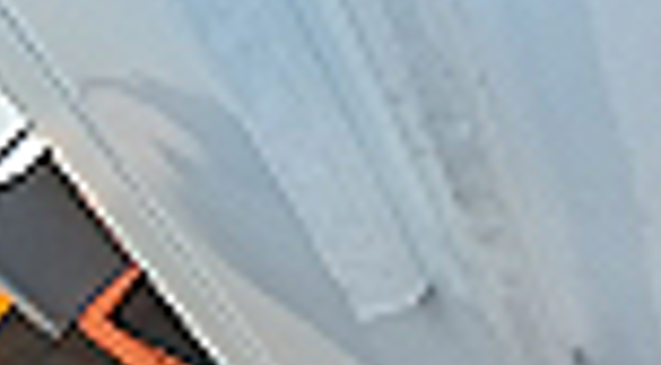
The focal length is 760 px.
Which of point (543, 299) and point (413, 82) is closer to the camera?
point (413, 82)

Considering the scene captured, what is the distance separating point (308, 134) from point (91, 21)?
0.154 meters

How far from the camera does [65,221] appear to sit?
1.555m

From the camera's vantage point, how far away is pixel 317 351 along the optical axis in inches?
20.94

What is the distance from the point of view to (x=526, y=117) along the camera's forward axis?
0.228 m

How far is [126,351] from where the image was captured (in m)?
1.539

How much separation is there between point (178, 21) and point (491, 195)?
0.511 ft

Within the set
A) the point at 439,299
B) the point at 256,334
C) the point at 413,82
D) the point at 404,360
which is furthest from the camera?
the point at 256,334

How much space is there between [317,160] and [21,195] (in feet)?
4.340

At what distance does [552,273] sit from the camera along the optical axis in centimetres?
28.0

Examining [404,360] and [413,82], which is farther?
[404,360]

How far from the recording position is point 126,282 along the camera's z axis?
5.497 feet

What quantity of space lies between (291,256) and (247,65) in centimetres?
19.3

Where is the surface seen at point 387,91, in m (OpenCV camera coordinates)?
(0.018, -0.030, 0.254)

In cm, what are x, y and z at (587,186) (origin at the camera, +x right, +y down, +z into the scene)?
(7.3, 0.1, 23.6)

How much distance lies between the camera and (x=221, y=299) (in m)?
0.599

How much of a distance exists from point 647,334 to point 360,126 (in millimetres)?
116

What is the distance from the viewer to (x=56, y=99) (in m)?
0.485

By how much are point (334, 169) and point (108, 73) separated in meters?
0.174

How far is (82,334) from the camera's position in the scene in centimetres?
163.3

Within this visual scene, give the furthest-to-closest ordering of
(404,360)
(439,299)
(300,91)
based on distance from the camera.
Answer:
(404,360) → (439,299) → (300,91)

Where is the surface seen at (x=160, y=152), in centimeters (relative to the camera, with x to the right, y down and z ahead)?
(-10.1, -1.8, 44.3)
